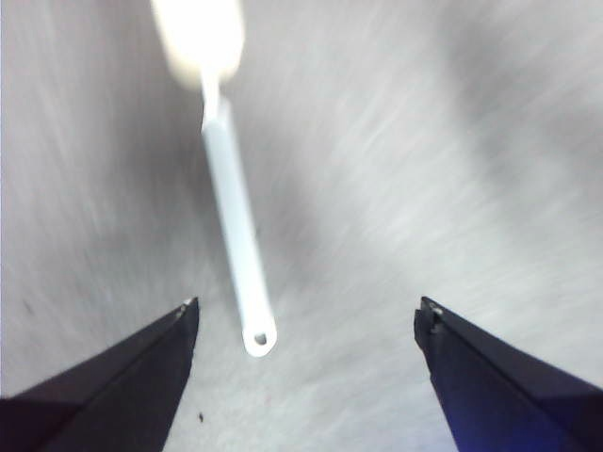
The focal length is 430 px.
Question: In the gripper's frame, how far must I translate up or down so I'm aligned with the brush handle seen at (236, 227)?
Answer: down 1.1 in

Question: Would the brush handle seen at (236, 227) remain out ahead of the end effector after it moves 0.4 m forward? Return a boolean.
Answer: false

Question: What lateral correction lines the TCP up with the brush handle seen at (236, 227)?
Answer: left 1.9 in

